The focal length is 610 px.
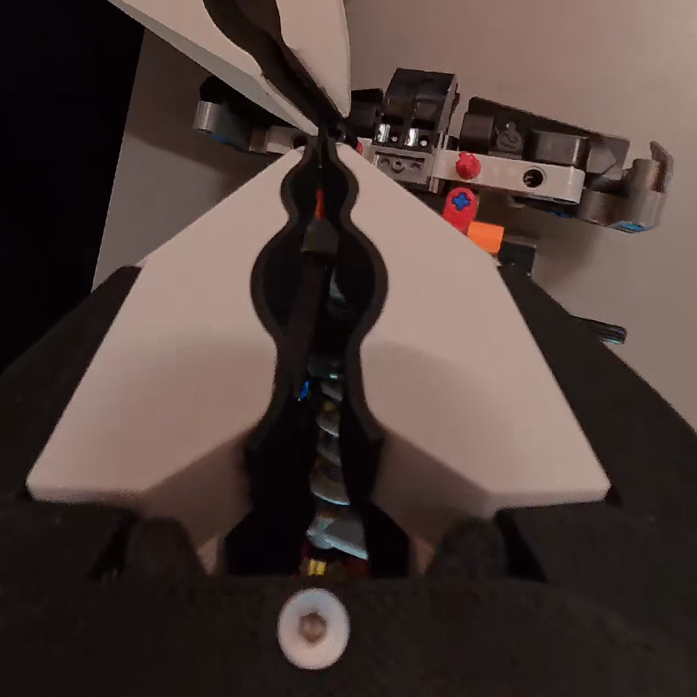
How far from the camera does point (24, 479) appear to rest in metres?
0.068

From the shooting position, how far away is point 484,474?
7.1 cm

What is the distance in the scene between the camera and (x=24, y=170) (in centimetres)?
31.1

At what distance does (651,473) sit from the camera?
0.237 ft

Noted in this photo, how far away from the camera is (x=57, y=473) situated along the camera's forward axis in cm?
6.8

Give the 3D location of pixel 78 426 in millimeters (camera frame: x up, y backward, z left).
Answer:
(-8, -72, 31)

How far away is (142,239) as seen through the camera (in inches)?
9.10

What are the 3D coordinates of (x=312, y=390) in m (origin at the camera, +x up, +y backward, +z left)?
(-0.009, -0.166, 0.010)

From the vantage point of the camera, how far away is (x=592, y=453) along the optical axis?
7.4cm

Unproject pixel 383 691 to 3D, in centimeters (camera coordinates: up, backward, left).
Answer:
(-2.5, -5.3, -0.2)

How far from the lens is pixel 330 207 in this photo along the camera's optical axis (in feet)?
0.415

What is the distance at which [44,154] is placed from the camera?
325 mm
